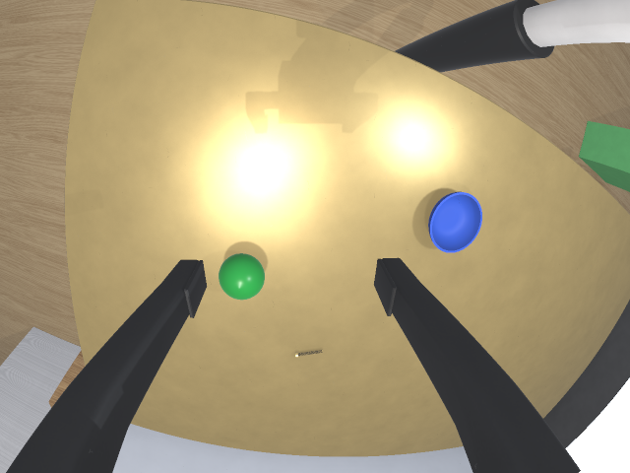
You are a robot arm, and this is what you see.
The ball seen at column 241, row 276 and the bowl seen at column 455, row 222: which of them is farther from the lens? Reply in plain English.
Between the bowl seen at column 455, row 222 and the ball seen at column 241, row 276, the one that lies farther from the camera is the bowl.

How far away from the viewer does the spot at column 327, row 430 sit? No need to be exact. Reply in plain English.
Along the camera's viewing axis, the spot at column 327, row 430 is 21in out.

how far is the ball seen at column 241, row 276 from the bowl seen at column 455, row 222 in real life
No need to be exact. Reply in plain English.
A straight line from the bowl seen at column 455, row 222 to the ball seen at column 241, row 276 would be 11in long.

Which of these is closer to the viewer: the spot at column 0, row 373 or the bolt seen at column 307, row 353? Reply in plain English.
Of the spot at column 0, row 373 and the bolt seen at column 307, row 353, the one in front from the camera's view is the bolt seen at column 307, row 353.

